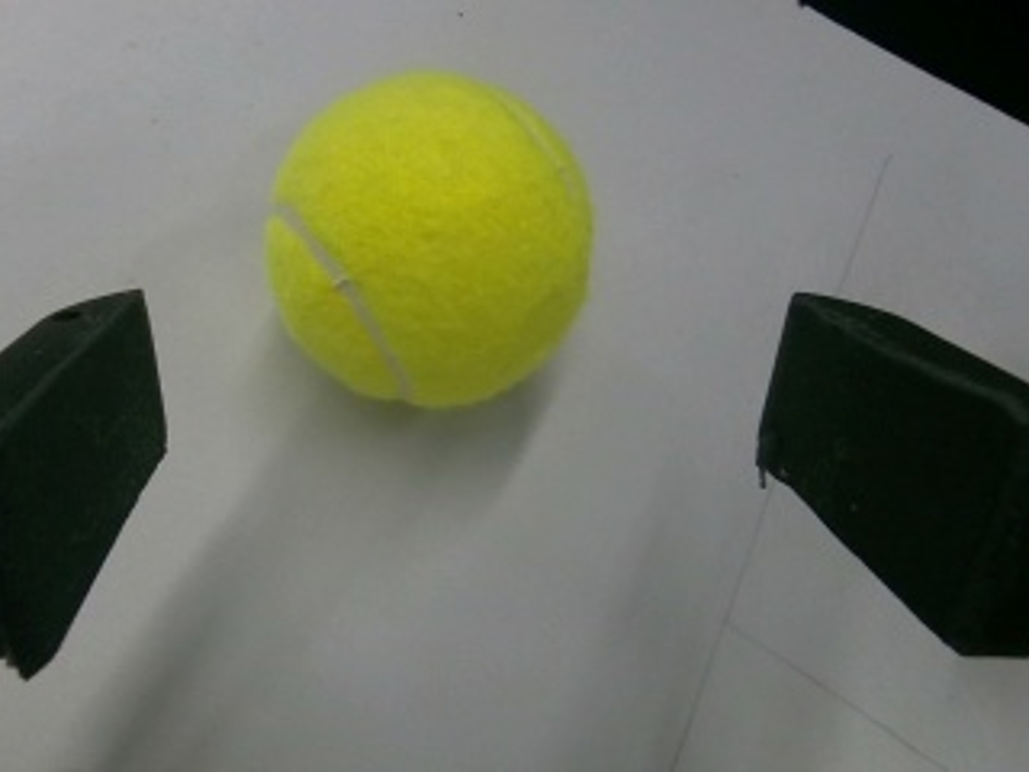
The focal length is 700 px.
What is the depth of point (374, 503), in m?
0.154
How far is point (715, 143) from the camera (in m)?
0.232
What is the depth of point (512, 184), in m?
0.117
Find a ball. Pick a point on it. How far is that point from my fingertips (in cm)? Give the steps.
Where the fingertips would meet: pixel (448, 355), depth ~ 10.8 cm
Ball: pixel (429, 239), depth ~ 11.5 cm
Forward = object depth - fingertip depth = 11.5 - 10.8 = 0.7 cm
Right of the fingertips ~ -0.3 cm
Down from the fingertips ~ -1.9 cm
Straight-line distance = sqrt(forward**2 + right**2 + down**2) = sqrt(0.7**2 + (-0.3)**2 + (-1.9)**2) = 2.0 cm
